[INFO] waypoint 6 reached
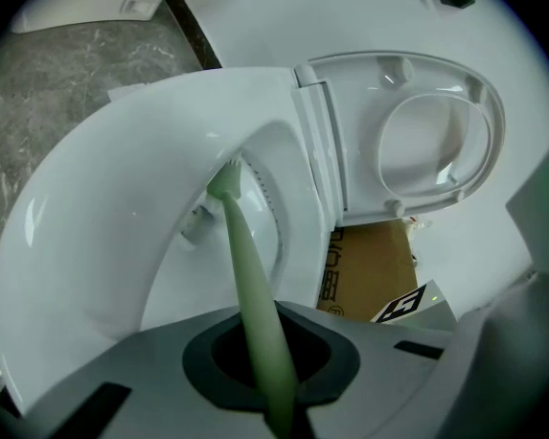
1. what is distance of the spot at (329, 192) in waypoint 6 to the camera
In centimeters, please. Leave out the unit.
30.3
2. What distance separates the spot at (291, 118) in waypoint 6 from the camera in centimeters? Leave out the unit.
17.5
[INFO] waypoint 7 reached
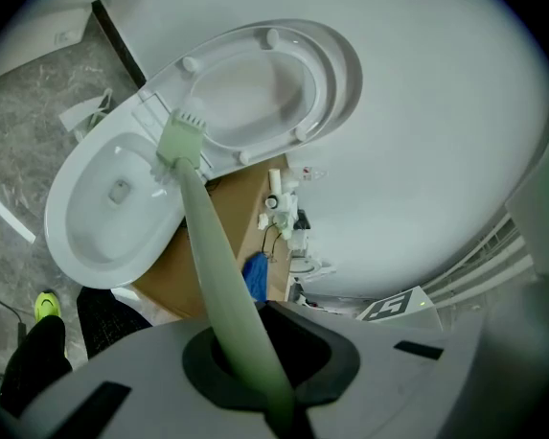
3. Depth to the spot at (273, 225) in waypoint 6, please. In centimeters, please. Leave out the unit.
37.4
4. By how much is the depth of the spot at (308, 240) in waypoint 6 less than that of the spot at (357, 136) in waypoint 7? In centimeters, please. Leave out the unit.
24.8
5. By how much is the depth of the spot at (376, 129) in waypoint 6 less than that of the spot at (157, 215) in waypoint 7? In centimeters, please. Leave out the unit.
21.1
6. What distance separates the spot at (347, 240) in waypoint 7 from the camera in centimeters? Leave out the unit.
121.4
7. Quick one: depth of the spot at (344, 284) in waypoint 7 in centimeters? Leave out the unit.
224.4
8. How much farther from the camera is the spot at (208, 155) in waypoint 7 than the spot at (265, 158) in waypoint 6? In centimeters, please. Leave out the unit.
22.6
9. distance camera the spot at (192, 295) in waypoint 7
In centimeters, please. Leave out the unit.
29.5
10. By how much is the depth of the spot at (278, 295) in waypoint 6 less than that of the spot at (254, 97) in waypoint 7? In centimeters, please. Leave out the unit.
9.9
